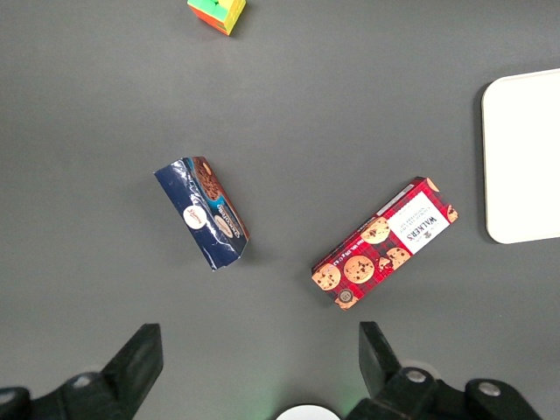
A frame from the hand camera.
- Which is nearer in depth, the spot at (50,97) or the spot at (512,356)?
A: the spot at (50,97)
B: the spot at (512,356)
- A
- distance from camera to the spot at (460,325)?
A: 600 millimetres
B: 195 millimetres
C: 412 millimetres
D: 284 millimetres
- A
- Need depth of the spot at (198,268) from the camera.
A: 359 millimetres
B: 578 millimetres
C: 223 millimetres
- B
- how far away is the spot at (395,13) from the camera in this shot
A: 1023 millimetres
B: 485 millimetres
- B
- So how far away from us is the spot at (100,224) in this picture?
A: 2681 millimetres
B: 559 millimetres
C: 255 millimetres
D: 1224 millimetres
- B
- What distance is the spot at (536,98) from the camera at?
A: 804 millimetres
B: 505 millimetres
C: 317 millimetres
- B
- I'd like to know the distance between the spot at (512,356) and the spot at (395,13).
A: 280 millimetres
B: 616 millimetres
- B
